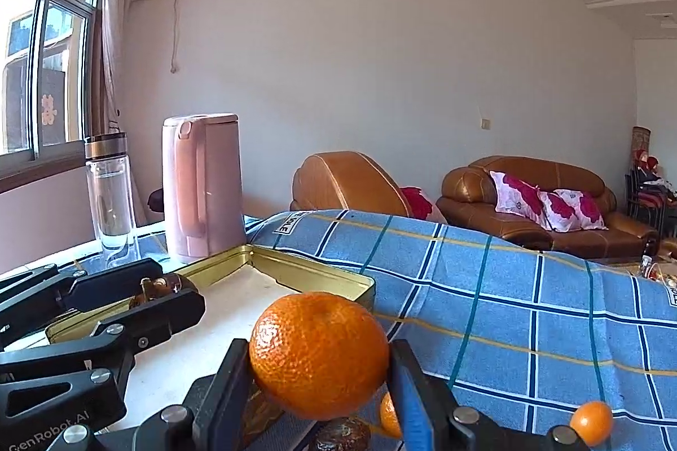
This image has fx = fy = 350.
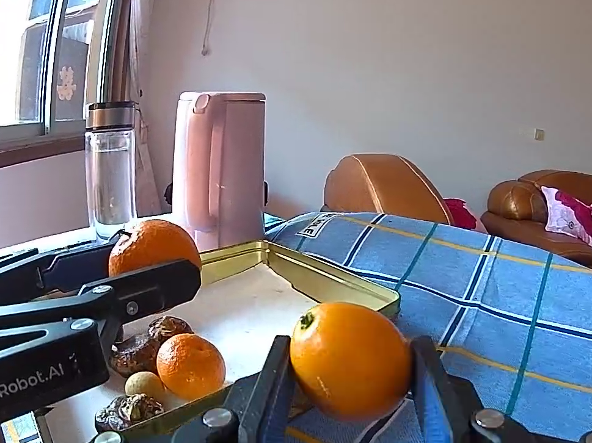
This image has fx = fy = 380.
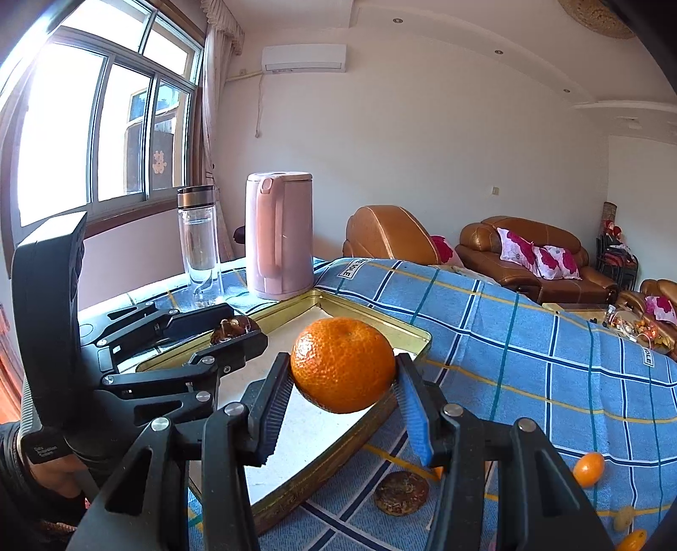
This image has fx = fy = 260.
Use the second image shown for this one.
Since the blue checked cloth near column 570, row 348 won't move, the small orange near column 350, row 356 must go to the right in the image to meet it.
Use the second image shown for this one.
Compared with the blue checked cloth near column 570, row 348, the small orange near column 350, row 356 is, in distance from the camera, closer.
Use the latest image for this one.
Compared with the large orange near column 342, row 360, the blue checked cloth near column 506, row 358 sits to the right in the photo.
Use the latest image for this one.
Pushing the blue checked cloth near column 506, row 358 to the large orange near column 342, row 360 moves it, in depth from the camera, closer
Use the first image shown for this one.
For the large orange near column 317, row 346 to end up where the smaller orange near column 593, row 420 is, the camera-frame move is 21 cm right, 10 cm down and 8 cm forward.
